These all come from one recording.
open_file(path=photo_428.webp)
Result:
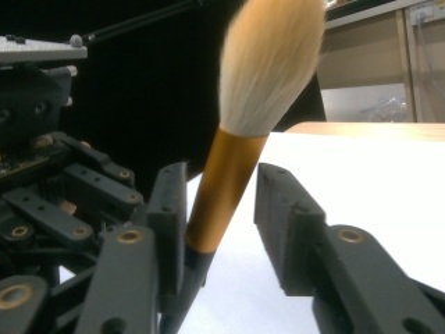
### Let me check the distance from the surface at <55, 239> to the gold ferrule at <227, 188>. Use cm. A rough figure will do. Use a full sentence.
A string stretched from the surface at <55, 239> to the gold ferrule at <227, 188> would measure 7 centimetres.

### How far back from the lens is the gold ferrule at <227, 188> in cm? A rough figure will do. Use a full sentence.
By my estimate, the gold ferrule at <227, 188> is 9 centimetres from the camera.

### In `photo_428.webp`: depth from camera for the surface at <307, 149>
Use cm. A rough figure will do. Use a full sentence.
From the lens, the surface at <307, 149> is about 51 centimetres away.

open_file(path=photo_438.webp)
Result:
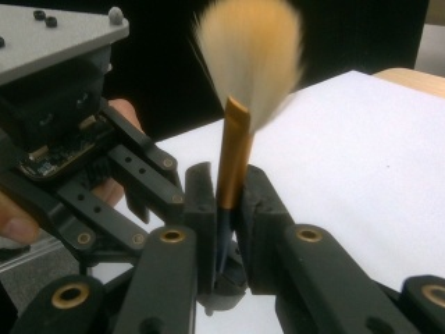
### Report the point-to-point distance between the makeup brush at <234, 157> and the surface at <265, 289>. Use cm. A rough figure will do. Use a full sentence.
The real-world distance between the makeup brush at <234, 157> and the surface at <265, 289> is approximately 4 centimetres.

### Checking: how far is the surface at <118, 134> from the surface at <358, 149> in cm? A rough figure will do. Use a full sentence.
The distance from the surface at <118, 134> to the surface at <358, 149> is 31 centimetres.

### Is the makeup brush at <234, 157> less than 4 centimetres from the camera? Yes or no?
no

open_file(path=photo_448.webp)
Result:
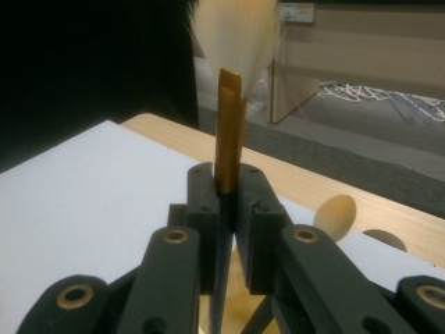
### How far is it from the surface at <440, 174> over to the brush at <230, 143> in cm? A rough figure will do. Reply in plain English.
Straight-line distance, the surface at <440, 174> to the brush at <230, 143>: 167 centimetres.

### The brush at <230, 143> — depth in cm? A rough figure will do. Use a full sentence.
By my estimate, the brush at <230, 143> is 9 centimetres from the camera.

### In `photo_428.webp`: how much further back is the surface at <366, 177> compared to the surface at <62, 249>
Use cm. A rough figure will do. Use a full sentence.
The extra depth of the surface at <366, 177> over the surface at <62, 249> is 27 centimetres.

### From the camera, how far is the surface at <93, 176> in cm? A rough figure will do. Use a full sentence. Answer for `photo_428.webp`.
Measured from the camera, the surface at <93, 176> is 15 centimetres away.

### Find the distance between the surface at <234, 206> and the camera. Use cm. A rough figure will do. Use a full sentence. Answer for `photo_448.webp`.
Measured from the camera, the surface at <234, 206> is 10 centimetres away.

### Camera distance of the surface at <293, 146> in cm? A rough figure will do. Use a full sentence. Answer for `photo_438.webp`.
The range from the camera to the surface at <293, 146> is 40 centimetres.

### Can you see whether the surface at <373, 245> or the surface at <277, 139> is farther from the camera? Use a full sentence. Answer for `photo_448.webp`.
Comparing the surface at <277, 139> and the surface at <373, 245>, the more distant object is the surface at <277, 139>.

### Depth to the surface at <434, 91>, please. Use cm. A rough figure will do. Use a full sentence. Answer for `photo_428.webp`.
The surface at <434, 91> sits 159 centimetres from the camera.

